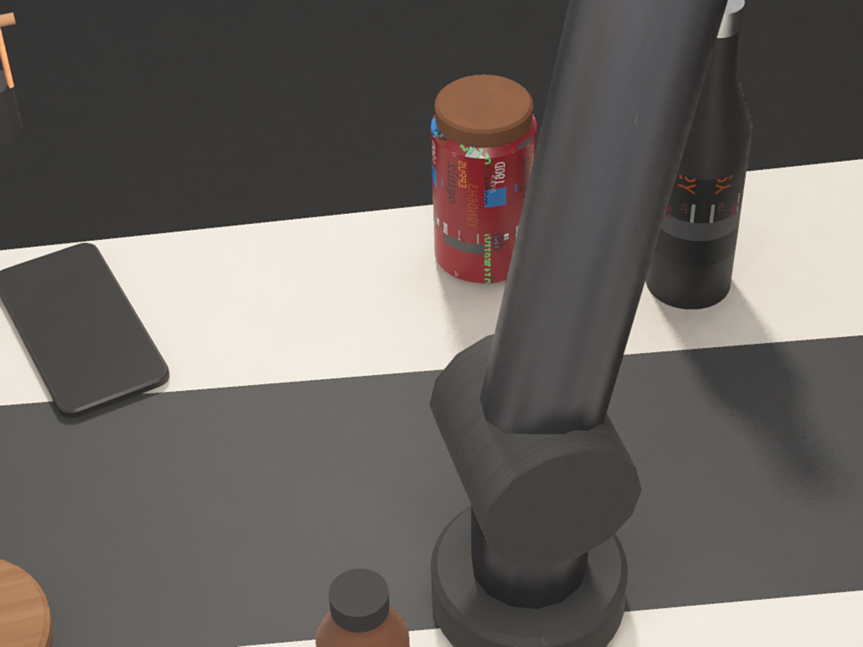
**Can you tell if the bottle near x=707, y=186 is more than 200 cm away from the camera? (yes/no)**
no

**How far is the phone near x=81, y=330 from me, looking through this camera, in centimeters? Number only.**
115.1

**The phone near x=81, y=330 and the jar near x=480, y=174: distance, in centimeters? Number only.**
29.4

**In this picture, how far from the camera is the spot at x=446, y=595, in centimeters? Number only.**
94.8

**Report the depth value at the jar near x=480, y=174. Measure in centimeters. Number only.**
111.4

